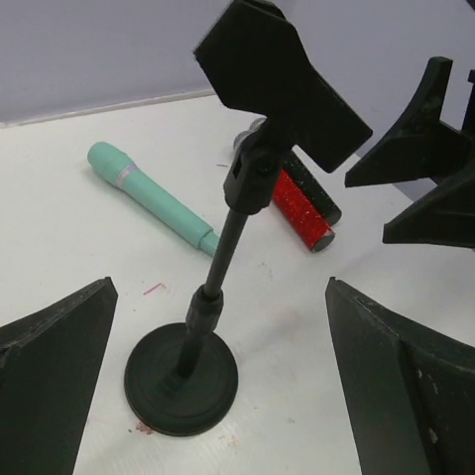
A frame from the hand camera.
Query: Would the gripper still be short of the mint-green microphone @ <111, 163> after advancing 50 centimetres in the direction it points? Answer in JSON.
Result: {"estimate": false}
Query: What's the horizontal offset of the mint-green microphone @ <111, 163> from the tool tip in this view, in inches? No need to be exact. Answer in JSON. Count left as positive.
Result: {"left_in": 6}
